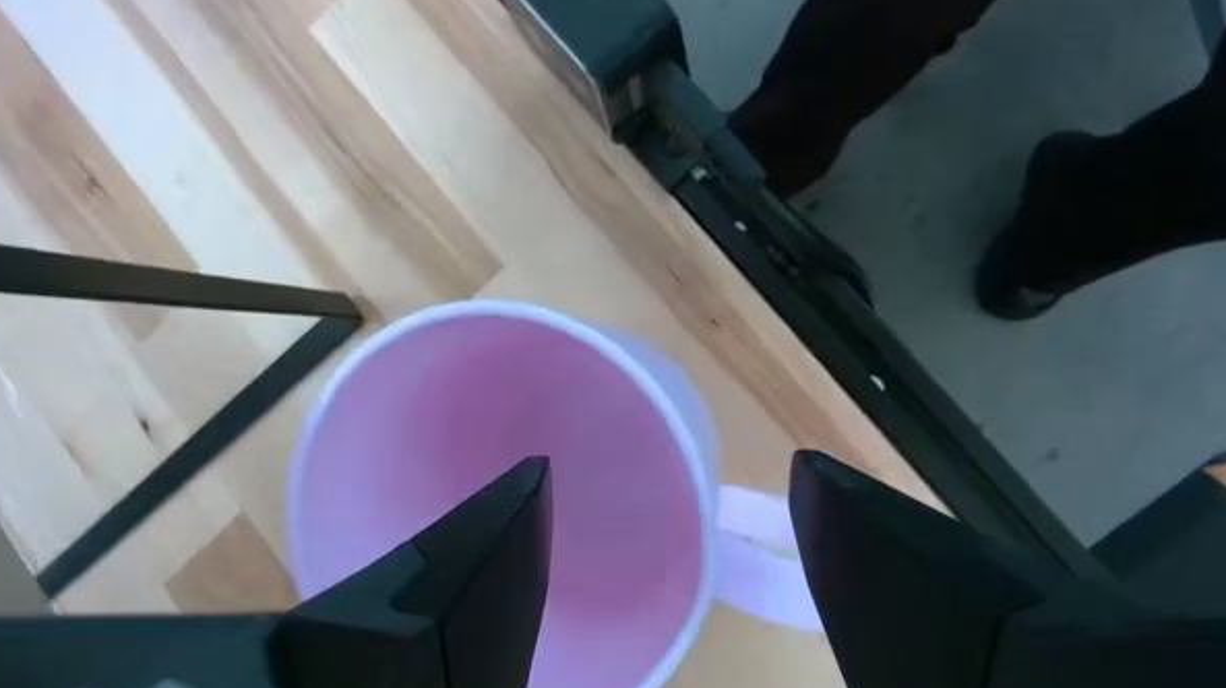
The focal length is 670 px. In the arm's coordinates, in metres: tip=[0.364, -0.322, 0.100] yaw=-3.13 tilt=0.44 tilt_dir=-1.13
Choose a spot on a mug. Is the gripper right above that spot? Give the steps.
Mug: pixel (486, 383)
Spot straight below the gripper: (674, 476)
Error right in the picture ≈ -0.054 m
Error up in the picture ≈ 0.019 m
Picture right, in the arm's axes = (cos(yaw), sin(yaw)) = (cos(-3.13), sin(-3.13)) = (-1.000, -0.012)
Picture up, in the arm's axes = (-sin(yaw), cos(yaw)) = (0.012, -1.000)
Move = error right · picture right + error up · picture up = -0.054 · (-1.000, -0.012) + 0.019 · (0.012, -1.000) = (0.054, -0.018) m
New position = tip + move = (0.364, -0.322) + (0.054, -0.018) = (0.418, -0.340) m
Distance to move = √(0.054² + (-0.018)²) = 0.057 m
Lined up (within 0.02 m)? 0.057 ≥ 0.02, so no
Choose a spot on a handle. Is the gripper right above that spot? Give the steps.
Handle: pixel (761, 587)
Spot straight below the gripper: (674, 476)
Error right in the picture ≈ 0.015 m
Error up in the picture ≈ -0.022 m
Picture right, in the arm's axes = (cos(yaw), sin(yaw)) = (cos(-3.13), sin(-3.13)) = (-1.000, -0.012)
Picture up, in the arm's axes = (-sin(yaw), cos(yaw)) = (0.012, -1.000)
Move = error right · picture right + error up · picture up = 0.015 · (-1.000, -0.012) + (-0.022) · (0.012, -1.000) = (-0.015, 0.022) m
New position = tip + move = (0.364, -0.322) + (-0.015, 0.022) = (0.349, -0.300) m
Distance to move = √((-0.015)² + 0.022²) = 0.027 m
Lined up (within 0.02 m)? 0.027 ≥ 0.02, so no
